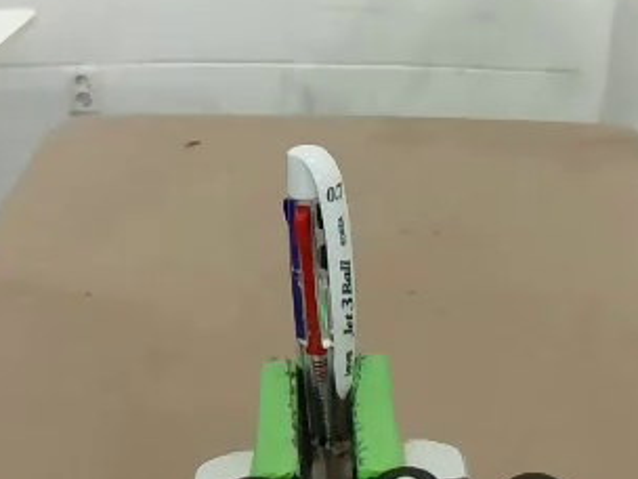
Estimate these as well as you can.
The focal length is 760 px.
Looking at this photo, what's the depth of pixel <634, 257>? No need to be exact. Tell me briefly. -> Roughly 0.53m.
What is the Euclidean distance between pixel <605, 349> and pixel <634, 257>? No need to be exact. Answer in a sentence. -> My estimate is 0.12m.
Which is further off, pixel <78, 385> or pixel <332, 85>? Tell me briefly. -> Pixel <332, 85>.
How much distance separates the camera from pixel <91, 267>? No need to be exact. Tell me briefly. -> 0.49m, roughly.
